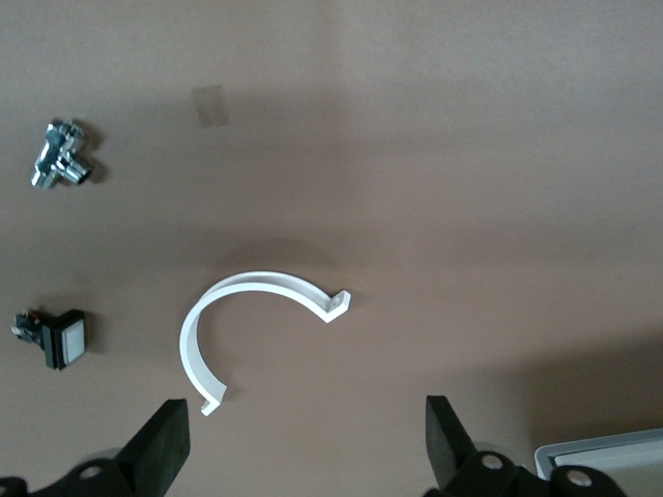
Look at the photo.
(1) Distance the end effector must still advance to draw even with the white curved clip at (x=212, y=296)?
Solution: 19.1 cm
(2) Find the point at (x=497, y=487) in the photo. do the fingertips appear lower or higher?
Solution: higher
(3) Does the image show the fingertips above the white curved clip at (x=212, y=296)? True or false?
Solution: false
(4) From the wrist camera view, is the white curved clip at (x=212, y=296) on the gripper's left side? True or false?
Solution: true
